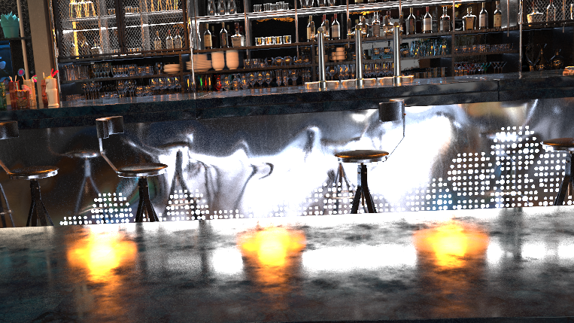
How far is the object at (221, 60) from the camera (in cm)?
761.5
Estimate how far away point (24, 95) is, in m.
4.95
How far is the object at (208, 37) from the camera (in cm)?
772.0
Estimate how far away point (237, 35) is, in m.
7.60
